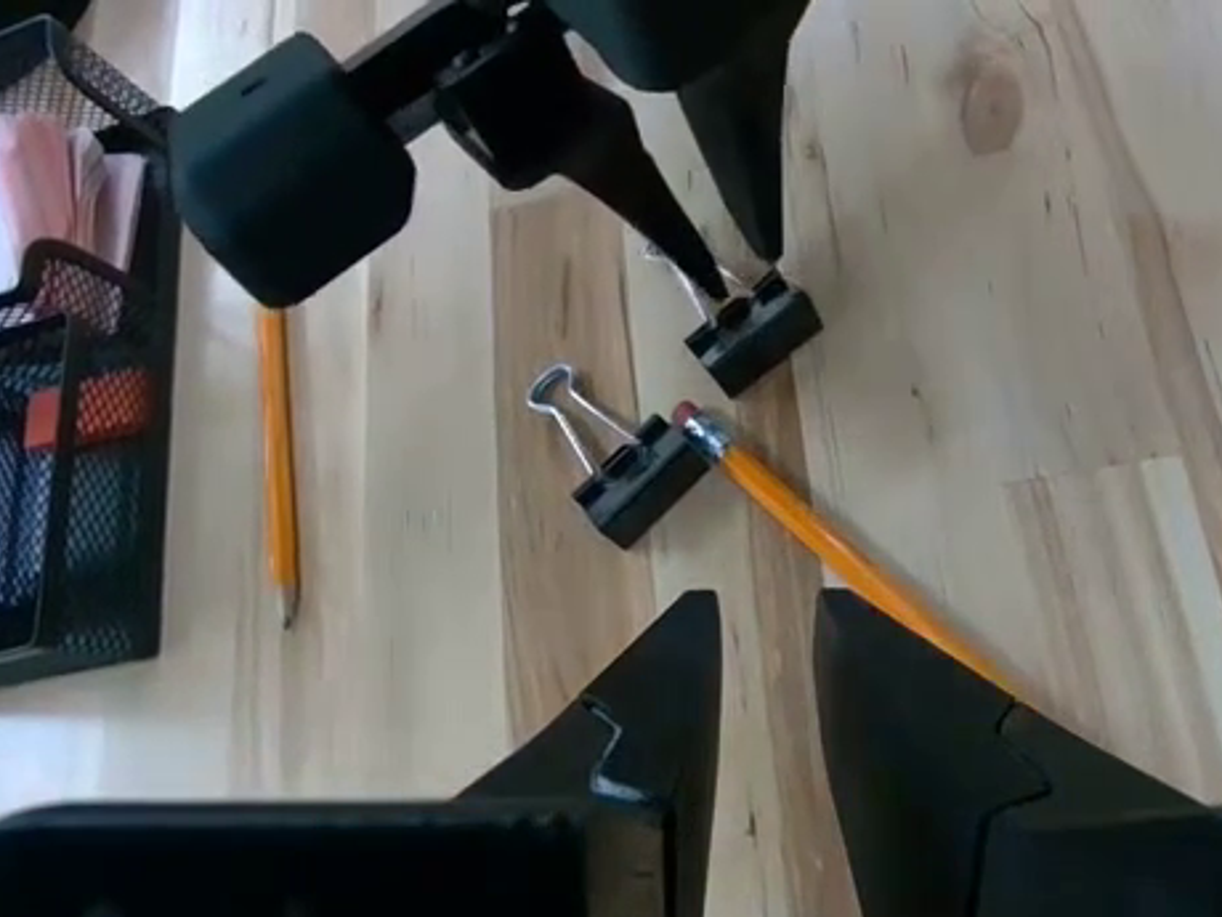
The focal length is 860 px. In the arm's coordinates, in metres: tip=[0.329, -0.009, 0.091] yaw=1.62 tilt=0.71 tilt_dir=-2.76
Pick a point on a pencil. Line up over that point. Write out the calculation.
Pencil: pixel (846, 554)
Spot straight below the gripper: (868, 699)
Offset right in the picture ≈ -0.003 m
Offset up in the picture ≈ 0.034 m
Picture right, in the arm's axes = (cos(yaw), sin(yaw)) = (cos(1.62), sin(1.62)) = (-0.049, 0.999)
Picture up, in the arm's axes = (-sin(yaw), cos(yaw)) = (-0.999, -0.049)
Move = offset right × picture right + offset up × picture up = -0.003 × (-0.049, 0.999) + 0.034 × (-0.999, -0.049) = (-0.034, -0.005) m
Goal = tip + move = (0.329, -0.009) + (-0.034, -0.005) = (0.295, -0.014) m
Length of the move = √((-0.034)² + (-0.005)²) = 0.034 m
Lined up before moving (within 0.02 m)? 0.034 ≥ 0.02, so no
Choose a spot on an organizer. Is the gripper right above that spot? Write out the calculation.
Organizer: pixel (9, 423)
Spot straight below the gripper: (868, 699)
Offset right in the picture ≈ -0.286 m
Offset up in the picture ≈ 0.096 m
Picture right, in the arm's axes = (cos(yaw), sin(yaw)) = (cos(1.62), sin(1.62)) = (-0.049, 0.999)
Picture up, in the arm's axes = (-sin(yaw), cos(yaw)) = (-0.999, -0.049)
Move = offset right × picture right + offset up × picture up = -0.286 × (-0.049, 0.999) + 0.096 × (-0.999, -0.049) = (-0.082, -0.290) m
Goal = tip + move = (0.329, -0.009) + (-0.082, -0.290) = (0.247, -0.299) m
Length of the move = √((-0.082)² + (-0.290)²) = 0.301 m
Lined up (within 0.02 m)? 0.301 ≥ 0.02, so no
